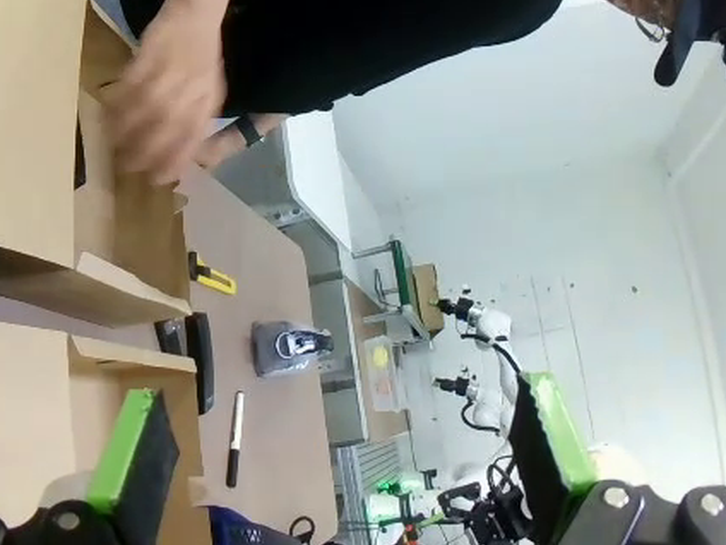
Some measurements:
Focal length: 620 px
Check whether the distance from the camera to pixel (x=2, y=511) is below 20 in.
yes

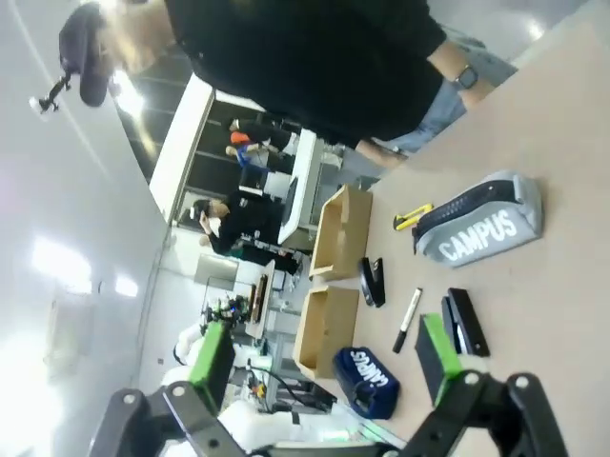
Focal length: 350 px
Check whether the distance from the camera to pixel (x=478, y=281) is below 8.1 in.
no

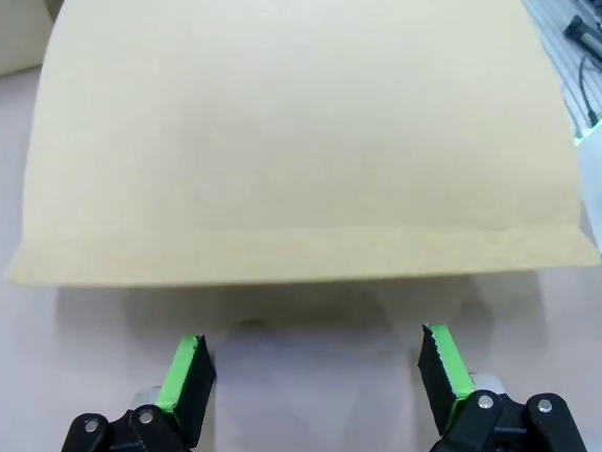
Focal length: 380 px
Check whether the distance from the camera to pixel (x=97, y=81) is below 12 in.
yes

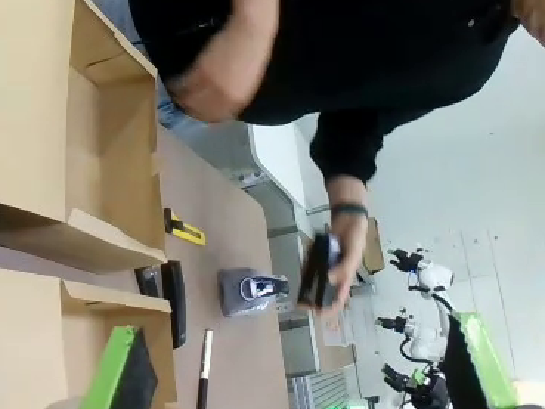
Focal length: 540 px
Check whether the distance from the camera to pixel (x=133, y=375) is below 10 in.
yes

